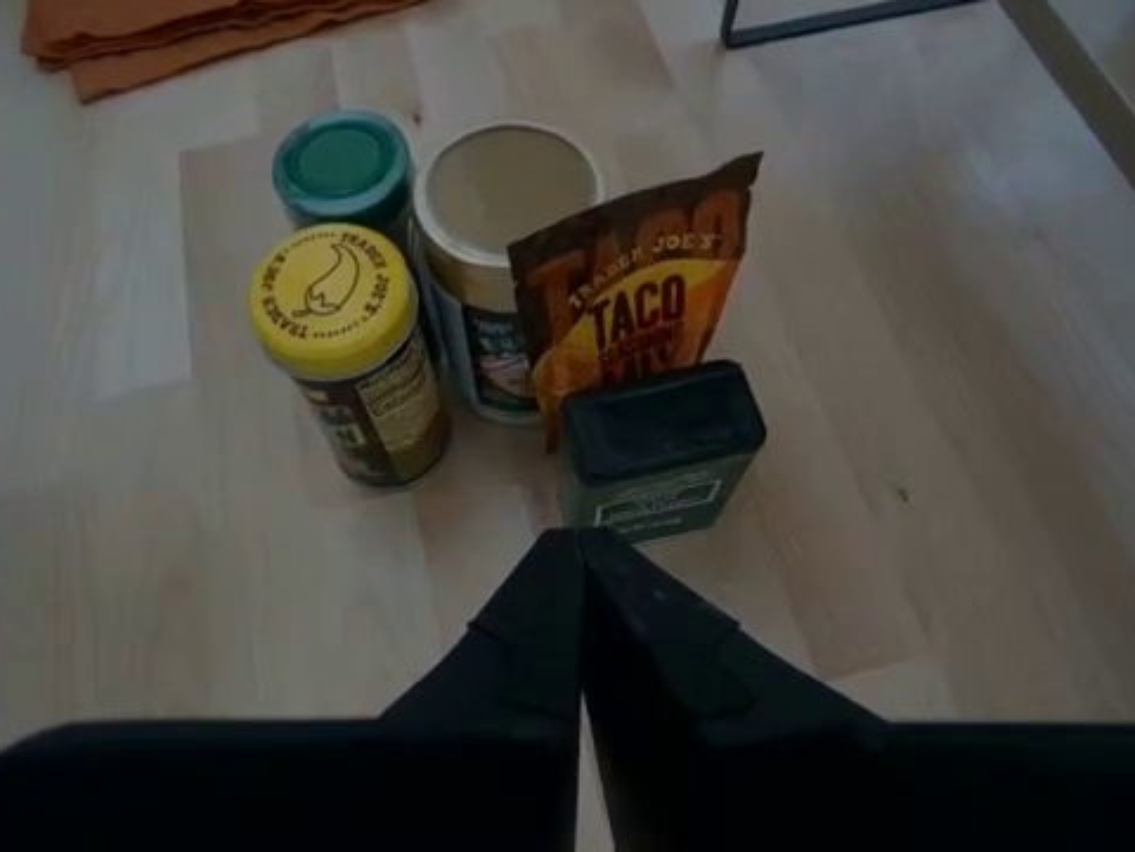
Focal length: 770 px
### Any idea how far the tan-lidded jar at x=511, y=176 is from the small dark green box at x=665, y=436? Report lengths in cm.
Looks like 9.3 cm.

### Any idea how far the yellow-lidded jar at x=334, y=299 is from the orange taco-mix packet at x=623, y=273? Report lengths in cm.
Looks like 8.8 cm.

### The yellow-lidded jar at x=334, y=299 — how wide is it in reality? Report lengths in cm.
3.9 cm or so.

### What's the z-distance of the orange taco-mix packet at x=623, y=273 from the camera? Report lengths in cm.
Somewhere near 23.6 cm.

